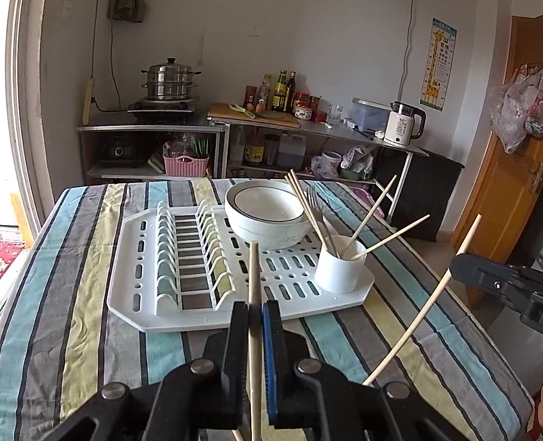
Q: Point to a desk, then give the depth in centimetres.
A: (80,334), 27.5 centimeters
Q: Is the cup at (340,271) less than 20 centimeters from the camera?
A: no
